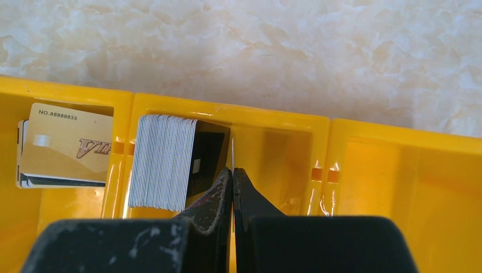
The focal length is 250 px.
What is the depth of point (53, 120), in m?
0.187
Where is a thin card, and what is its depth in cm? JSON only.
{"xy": [232, 154], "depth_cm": 21.2}
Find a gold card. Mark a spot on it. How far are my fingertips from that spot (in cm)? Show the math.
Where the fingertips would meet: pixel (234, 172), depth: about 14.9 cm
Gold card: pixel (68, 145), depth: about 19.1 cm
Ahead = object depth - fingertip depth = 19.1 - 14.9 = 4.2 cm
Right of the fingertips: about -13.1 cm
Down from the fingertips: about -1.5 cm
Total distance = sqrt(ahead^2 + right^2 + down^2) = sqrt(4.2^2 + (-13.1)^2 + (-1.5)^2) = 13.8 cm
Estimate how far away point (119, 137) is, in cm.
14.8
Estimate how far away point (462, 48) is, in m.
0.220
